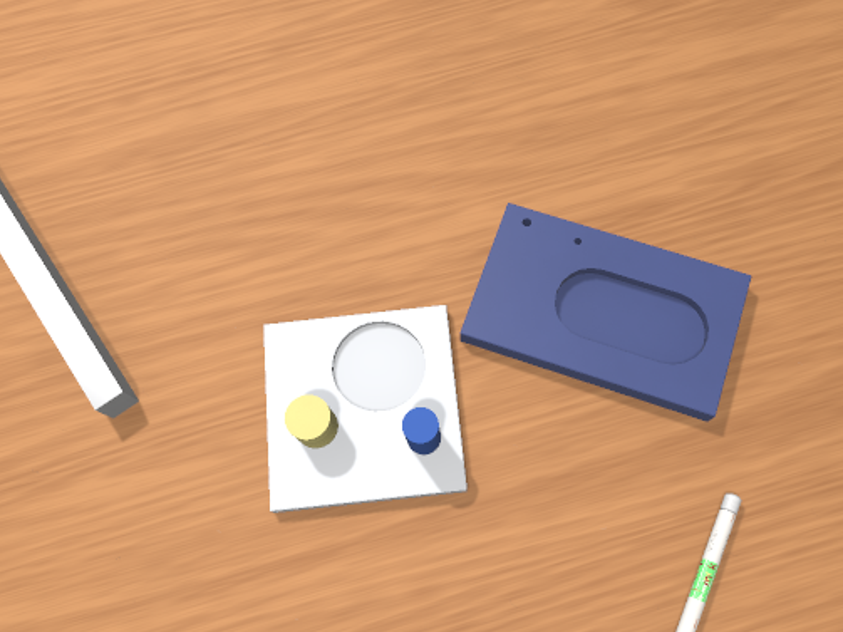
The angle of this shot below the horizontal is 69°.
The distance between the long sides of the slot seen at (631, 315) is 41 millimeters.
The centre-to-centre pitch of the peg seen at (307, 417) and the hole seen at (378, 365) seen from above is 46 millimeters.
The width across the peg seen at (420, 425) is 18 millimeters.
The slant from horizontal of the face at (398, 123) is 0°.
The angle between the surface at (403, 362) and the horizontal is 0°.
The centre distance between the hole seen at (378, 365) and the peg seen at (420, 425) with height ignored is 46 millimeters.
